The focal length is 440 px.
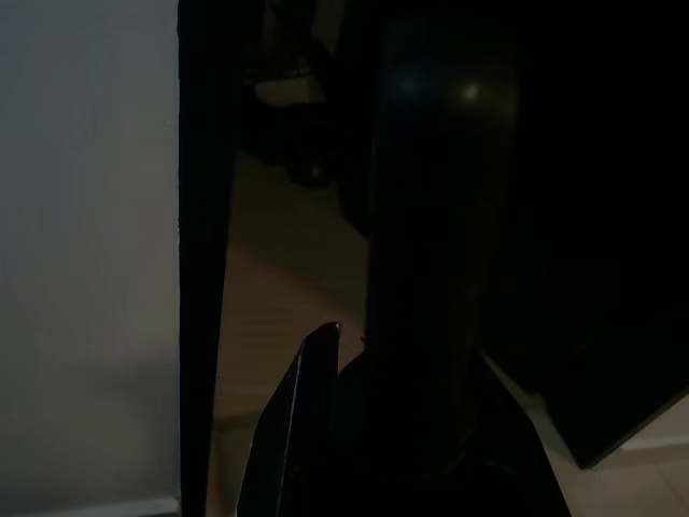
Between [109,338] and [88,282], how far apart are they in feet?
0.251

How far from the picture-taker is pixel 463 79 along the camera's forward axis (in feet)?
0.164

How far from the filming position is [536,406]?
0.873 m

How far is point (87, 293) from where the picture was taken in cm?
34.3

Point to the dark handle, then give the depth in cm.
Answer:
(426, 268), 6.0 cm

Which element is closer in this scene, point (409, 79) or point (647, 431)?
point (409, 79)

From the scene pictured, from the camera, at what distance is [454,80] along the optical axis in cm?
5.0

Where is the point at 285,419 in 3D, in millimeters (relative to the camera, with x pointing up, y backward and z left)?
(-27, -71, 10)

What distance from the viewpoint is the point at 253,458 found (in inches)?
2.67

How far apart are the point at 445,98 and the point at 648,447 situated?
1105mm

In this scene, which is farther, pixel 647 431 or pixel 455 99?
pixel 647 431

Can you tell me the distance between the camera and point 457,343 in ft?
0.215

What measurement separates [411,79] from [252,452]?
59mm

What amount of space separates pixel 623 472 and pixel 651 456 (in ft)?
0.254

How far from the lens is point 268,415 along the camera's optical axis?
0.073m

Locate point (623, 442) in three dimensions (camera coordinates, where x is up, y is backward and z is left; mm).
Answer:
(-348, -801, -513)

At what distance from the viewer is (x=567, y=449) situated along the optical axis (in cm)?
84.4
